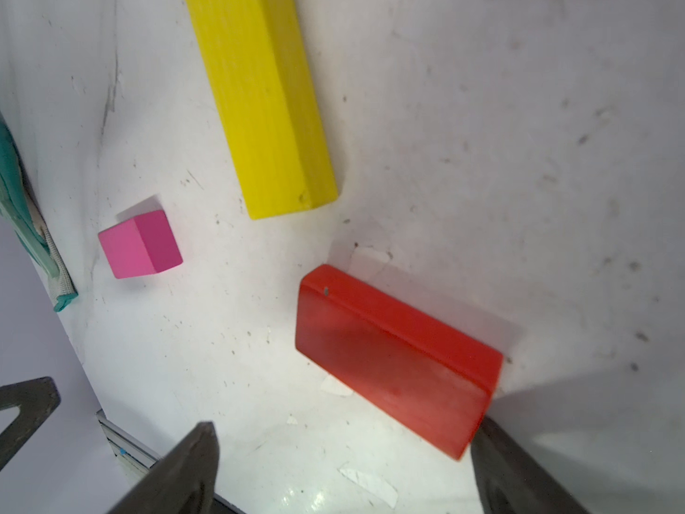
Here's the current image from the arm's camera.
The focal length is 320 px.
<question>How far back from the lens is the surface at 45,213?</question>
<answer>0.297 m.</answer>
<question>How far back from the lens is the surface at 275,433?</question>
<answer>0.172 m.</answer>
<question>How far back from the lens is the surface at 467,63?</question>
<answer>0.069 m.</answer>
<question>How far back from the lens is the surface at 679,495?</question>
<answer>0.072 m.</answer>
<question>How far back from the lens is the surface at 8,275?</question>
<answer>0.425 m.</answer>
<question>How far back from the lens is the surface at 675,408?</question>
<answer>0.068 m.</answer>
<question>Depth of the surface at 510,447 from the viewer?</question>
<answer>0.079 m.</answer>
